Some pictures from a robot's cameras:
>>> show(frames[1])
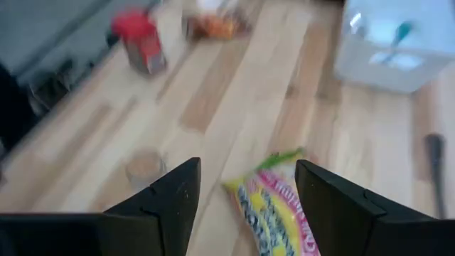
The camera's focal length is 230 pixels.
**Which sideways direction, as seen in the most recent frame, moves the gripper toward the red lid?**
left

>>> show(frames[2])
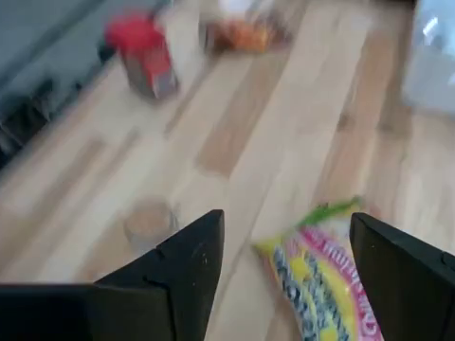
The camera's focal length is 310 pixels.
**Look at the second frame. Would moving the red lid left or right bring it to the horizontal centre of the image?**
right

